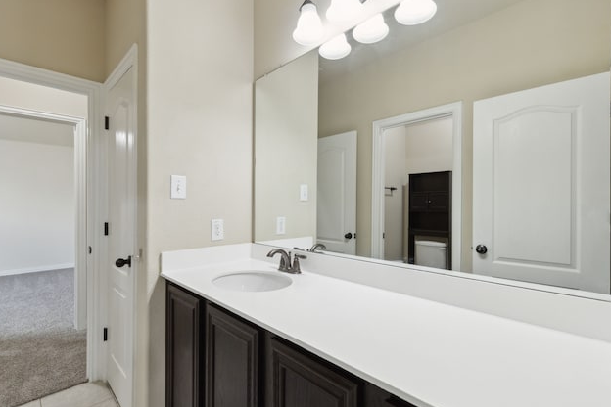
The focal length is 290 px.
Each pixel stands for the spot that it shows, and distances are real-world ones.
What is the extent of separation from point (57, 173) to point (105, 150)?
4.46m

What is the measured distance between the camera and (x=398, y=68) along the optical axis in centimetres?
130

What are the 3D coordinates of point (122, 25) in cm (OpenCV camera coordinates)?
(-109, -106, 175)

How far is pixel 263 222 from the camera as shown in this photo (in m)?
1.87

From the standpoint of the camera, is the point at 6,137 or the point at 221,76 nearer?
the point at 221,76

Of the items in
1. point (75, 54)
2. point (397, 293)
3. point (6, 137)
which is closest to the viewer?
point (397, 293)

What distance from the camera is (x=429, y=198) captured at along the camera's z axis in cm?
118

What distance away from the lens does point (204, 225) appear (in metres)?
1.65

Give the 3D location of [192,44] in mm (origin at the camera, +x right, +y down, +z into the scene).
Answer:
(-618, -869, 1601)

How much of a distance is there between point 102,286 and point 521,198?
2.52 meters

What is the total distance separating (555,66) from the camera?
88 cm

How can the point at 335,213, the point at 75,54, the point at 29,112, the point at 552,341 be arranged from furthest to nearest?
the point at 29,112
the point at 75,54
the point at 335,213
the point at 552,341

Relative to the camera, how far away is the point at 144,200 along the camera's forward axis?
1454 mm

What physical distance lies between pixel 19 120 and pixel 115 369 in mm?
4179

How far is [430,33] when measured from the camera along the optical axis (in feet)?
3.88

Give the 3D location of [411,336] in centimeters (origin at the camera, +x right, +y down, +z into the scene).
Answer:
(28, 36, 79)

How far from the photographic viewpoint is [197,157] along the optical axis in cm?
161

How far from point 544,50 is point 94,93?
254 centimetres

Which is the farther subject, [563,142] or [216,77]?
[216,77]

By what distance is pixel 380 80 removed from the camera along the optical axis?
137 centimetres

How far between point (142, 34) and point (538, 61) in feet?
5.56

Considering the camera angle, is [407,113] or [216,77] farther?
[216,77]

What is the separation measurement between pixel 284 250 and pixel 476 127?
40.3 inches
